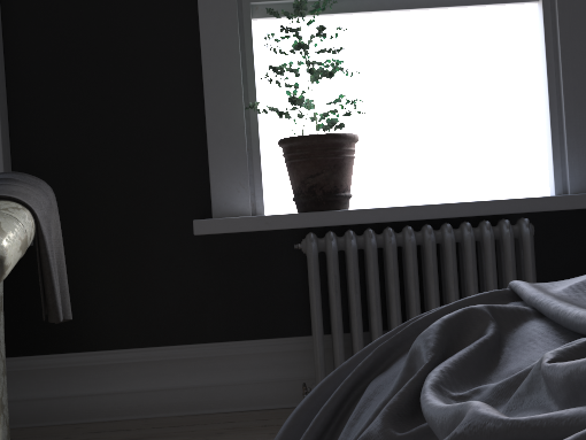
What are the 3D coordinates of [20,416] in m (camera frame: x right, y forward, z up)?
(-1.27, 4.80, -0.92)

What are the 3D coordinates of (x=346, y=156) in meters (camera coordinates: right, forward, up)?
(0.24, 4.56, 0.28)

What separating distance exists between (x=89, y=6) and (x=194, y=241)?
1216 mm

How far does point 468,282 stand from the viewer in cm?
448

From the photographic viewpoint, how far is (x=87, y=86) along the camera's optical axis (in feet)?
15.9

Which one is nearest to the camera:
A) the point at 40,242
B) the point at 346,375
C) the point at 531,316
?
the point at 531,316

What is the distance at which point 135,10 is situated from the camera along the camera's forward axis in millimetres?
4841

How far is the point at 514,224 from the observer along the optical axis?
4.84 metres

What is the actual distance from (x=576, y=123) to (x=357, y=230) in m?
1.14

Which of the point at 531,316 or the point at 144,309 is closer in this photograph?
the point at 531,316

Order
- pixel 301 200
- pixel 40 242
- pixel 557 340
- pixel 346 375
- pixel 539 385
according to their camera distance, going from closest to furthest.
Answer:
pixel 539 385
pixel 557 340
pixel 346 375
pixel 40 242
pixel 301 200

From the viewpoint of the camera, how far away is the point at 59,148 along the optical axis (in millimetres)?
4843

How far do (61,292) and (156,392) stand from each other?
1140 mm

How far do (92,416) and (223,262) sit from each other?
0.94 meters

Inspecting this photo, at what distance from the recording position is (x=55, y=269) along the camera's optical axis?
143 inches

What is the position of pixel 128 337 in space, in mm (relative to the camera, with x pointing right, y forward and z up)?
(-777, 4845, -553)

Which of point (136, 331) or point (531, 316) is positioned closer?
point (531, 316)

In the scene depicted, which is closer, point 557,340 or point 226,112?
point 557,340

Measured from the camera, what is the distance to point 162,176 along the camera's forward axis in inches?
191

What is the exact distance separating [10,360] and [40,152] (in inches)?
38.8

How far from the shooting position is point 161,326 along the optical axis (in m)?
4.84

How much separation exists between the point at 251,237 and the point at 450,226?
971 millimetres

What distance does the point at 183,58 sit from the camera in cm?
484
